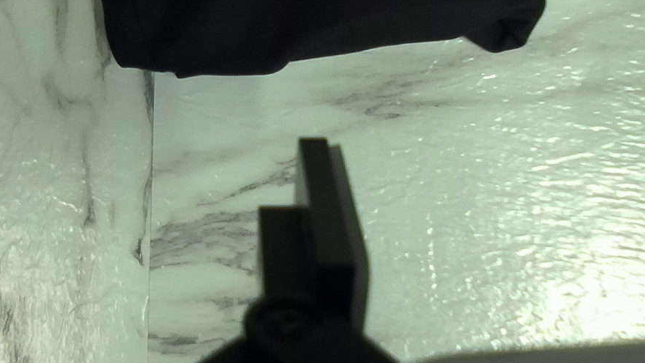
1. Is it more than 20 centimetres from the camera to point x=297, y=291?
no
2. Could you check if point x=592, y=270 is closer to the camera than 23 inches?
yes
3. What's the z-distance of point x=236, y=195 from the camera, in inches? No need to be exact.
15
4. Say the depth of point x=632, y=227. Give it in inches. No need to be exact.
15
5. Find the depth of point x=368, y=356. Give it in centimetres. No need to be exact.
10
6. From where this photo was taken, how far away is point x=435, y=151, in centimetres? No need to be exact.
38
